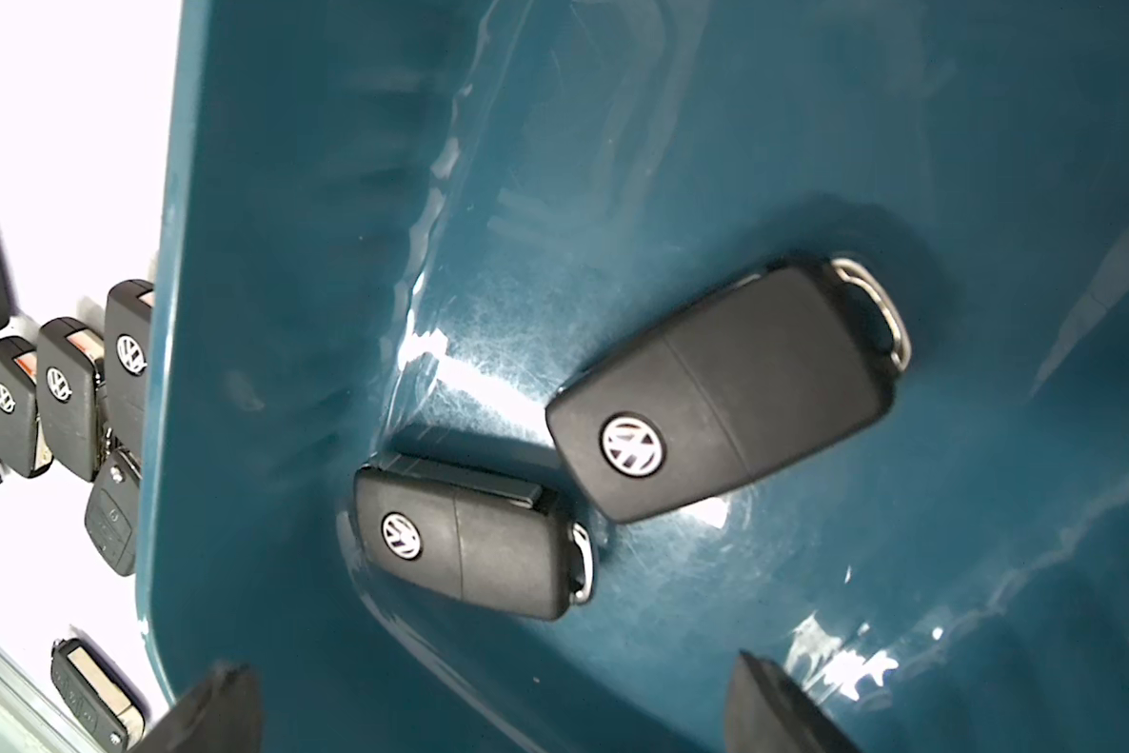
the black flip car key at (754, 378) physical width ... 3 cm.
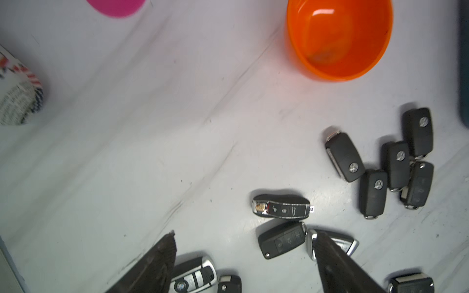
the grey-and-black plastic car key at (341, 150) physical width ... 4 cm.
